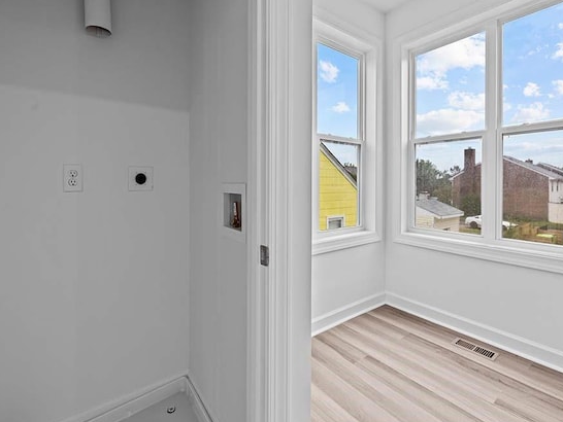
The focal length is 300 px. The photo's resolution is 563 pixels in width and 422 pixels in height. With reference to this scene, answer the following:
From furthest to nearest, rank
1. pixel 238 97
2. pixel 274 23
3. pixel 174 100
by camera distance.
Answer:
pixel 174 100 > pixel 238 97 > pixel 274 23

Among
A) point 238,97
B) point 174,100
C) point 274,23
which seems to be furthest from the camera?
point 174,100

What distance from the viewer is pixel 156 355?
1.60 metres

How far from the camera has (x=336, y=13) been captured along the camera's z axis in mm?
2320

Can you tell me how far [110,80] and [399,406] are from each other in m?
2.19

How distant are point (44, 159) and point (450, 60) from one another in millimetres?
2917

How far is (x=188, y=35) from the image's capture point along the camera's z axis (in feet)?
5.24

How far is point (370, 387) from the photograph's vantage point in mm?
1727

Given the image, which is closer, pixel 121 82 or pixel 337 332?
pixel 121 82

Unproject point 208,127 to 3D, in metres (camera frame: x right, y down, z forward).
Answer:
(-0.33, -0.39, 1.39)

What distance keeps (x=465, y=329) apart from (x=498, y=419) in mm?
893

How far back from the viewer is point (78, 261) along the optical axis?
4.55ft

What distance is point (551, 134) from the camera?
193cm

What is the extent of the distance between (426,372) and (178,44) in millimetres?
2405

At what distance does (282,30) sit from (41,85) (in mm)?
1062

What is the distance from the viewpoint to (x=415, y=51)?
2645 mm

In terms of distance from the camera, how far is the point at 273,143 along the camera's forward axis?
0.93 m

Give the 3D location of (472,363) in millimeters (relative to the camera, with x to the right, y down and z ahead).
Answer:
(1264, 1006, 1922)

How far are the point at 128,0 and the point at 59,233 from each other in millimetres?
1139

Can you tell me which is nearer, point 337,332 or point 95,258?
point 95,258

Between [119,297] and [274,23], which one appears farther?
[119,297]

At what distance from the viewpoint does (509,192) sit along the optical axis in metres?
2.14

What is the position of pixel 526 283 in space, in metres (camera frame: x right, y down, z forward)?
(1.69, 0.50, 1.97)
